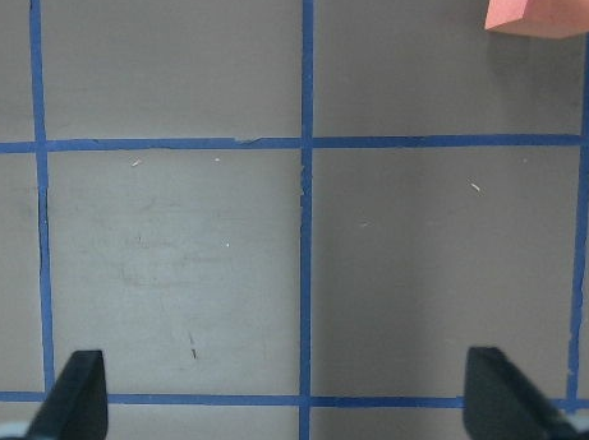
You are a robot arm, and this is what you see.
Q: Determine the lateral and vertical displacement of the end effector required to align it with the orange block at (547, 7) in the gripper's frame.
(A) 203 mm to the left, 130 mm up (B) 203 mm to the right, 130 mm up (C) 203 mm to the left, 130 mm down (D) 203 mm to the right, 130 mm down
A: (B)
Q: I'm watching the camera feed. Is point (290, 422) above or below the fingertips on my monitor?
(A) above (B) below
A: (B)
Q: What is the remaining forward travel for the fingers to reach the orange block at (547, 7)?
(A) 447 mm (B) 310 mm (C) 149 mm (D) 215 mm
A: (B)
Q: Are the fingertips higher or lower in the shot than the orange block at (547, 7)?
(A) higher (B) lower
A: (B)
